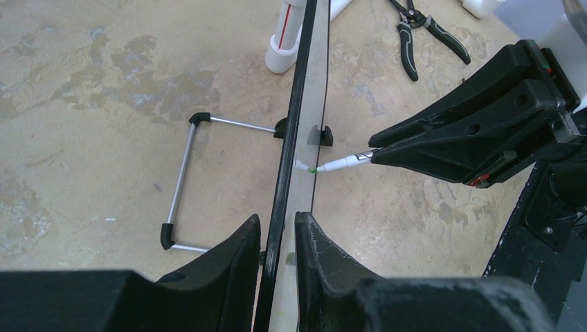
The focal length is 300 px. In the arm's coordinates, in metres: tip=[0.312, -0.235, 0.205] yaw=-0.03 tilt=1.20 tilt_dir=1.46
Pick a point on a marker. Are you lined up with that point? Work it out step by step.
Marker: pixel (355, 159)
Going straight down, the gripper lands at: (282, 217)
Gap right in the image ≈ 0.079 m
Gap up in the image ≈ 0.071 m
Image right, in the arm's axes = (cos(yaw), sin(yaw)) = (cos(-0.03), sin(-0.03)) = (1.000, -0.030)
Image up, in the arm's axes = (-sin(yaw), cos(yaw)) = (0.030, 1.000)
Move = gap right × image right + gap up × image up = 0.079 × (1.000, -0.030) + 0.071 × (0.030, 1.000) = (0.081, 0.069) m
Goal = tip + move = (0.312, -0.235) + (0.081, 0.069) = (0.393, -0.166) m
Length of the move = √(0.081² + 0.069²) = 0.106 m
Lined up (within 0.02 m)? 0.106 ≥ 0.02, so no
